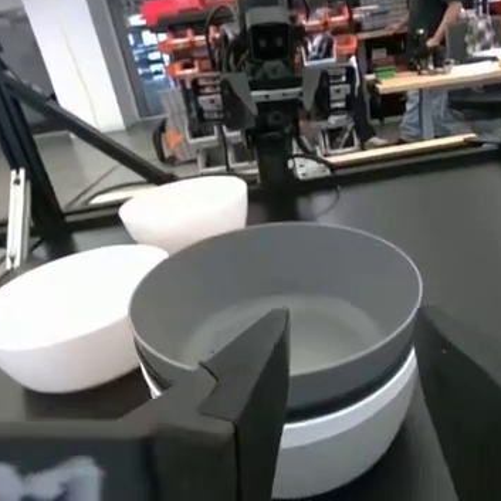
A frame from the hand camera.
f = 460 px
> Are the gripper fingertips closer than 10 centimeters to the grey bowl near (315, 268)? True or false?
false
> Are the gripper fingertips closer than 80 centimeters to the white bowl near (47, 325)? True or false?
true
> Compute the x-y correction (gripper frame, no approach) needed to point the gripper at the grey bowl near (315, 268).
left: 0.6 centimeters; down: 6.7 centimeters
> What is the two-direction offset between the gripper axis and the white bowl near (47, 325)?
left: 23.7 centimeters; down: 14.6 centimeters
